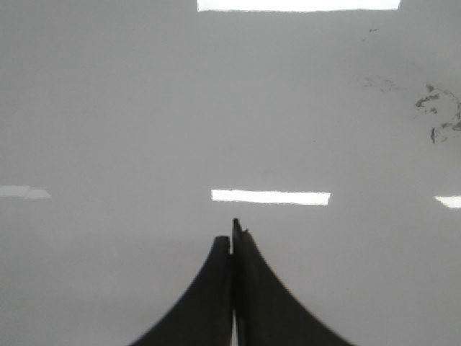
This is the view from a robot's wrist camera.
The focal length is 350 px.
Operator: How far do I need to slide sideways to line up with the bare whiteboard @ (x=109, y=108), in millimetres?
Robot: Probably 122 millimetres to the left.
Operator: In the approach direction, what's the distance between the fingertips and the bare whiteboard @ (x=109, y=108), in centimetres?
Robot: 24.9 centimetres along the approach axis.
